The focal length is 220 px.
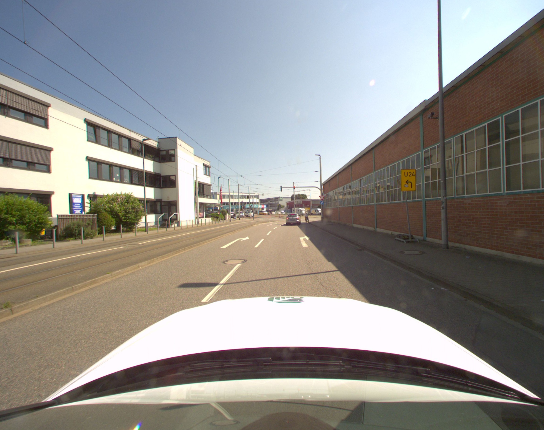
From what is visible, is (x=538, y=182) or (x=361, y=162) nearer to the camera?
(x=538, y=182)

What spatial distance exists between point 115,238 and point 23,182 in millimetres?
7657

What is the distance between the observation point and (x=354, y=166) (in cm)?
1785

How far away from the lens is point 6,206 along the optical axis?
13193 millimetres

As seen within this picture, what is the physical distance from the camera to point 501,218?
18.0 feet

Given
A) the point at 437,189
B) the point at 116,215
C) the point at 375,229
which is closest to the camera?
the point at 437,189

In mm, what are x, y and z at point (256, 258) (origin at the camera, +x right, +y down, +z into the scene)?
(-500, 1477, 7601)

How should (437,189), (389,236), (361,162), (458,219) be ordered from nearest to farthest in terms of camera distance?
(458,219)
(437,189)
(389,236)
(361,162)

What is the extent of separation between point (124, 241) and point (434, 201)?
53.1 feet

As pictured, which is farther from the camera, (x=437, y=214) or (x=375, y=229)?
(x=375, y=229)

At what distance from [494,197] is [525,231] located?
1.13 metres

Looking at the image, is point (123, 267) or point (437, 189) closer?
point (123, 267)

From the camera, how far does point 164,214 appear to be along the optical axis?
101ft

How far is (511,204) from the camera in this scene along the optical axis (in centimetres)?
521

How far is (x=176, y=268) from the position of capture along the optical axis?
261 inches

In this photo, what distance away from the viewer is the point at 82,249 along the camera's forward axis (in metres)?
10.8

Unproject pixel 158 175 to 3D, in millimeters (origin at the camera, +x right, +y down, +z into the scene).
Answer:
(-15127, -5292, 30235)

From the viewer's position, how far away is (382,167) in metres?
12.5

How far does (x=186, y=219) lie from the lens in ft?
106

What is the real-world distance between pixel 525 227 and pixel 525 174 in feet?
4.22

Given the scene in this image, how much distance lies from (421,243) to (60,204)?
2552cm

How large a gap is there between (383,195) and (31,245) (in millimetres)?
20118

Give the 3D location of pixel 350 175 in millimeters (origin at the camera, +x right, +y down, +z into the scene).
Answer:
(6896, -3450, 18886)
